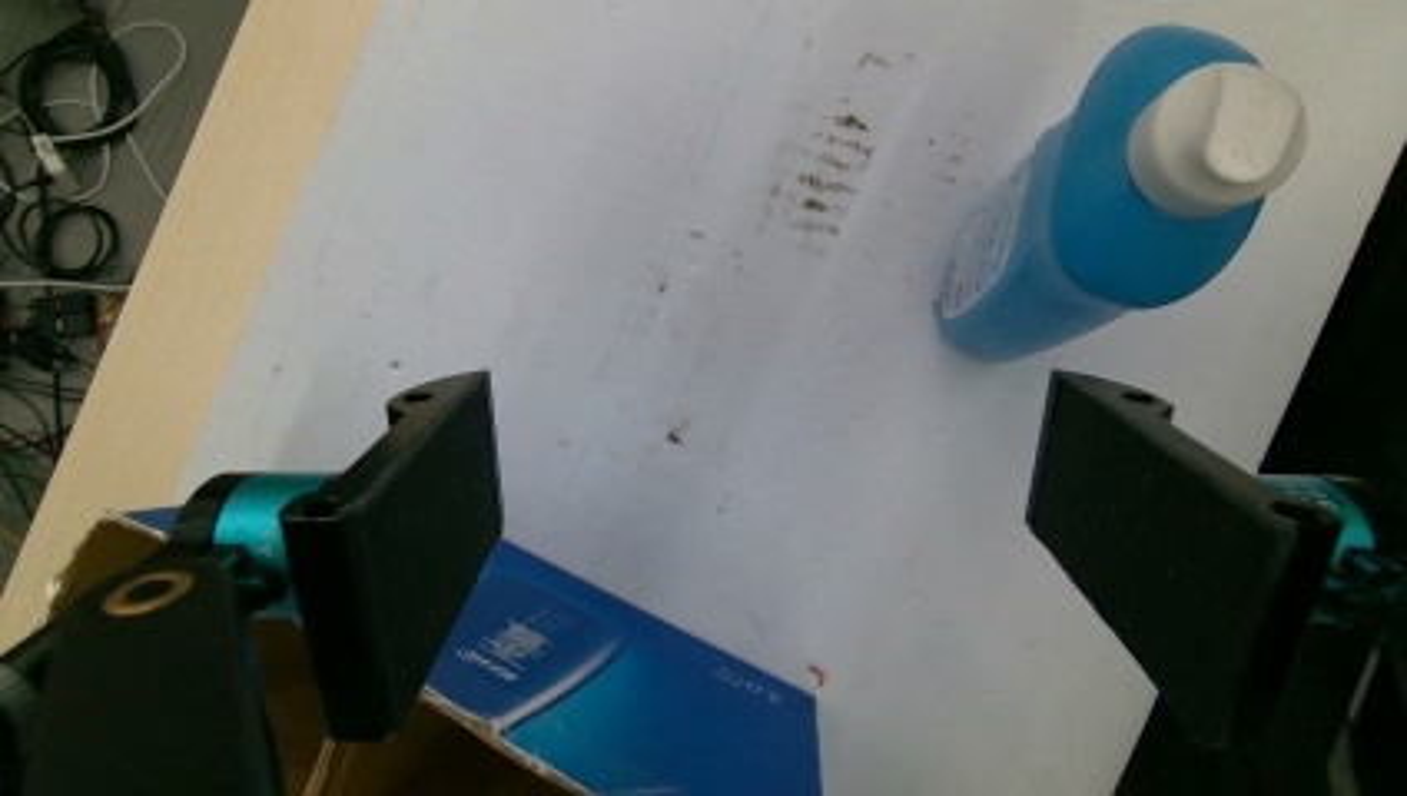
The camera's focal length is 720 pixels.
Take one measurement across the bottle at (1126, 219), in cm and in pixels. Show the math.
Actual size ~ 6.4 cm
Edges: (1037, 143), (1204, 285)
Apparent size = sqrt((1204 - 1037)**2 + (285 - 143)**2) = 219 px
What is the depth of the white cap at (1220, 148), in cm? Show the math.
Actual size ~ 3.2 cm
Edges: (1185, 76), (1247, 201)
Apparent size = sqrt((1247 - 1185)**2 + (201 - 76)**2) = 140 px
Distance from the camera = focal length * actual size / apparent size = 720 * 3.2 / 140 = 16.5 cm
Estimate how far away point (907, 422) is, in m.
0.349
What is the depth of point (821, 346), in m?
0.355
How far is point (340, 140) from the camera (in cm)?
38.9
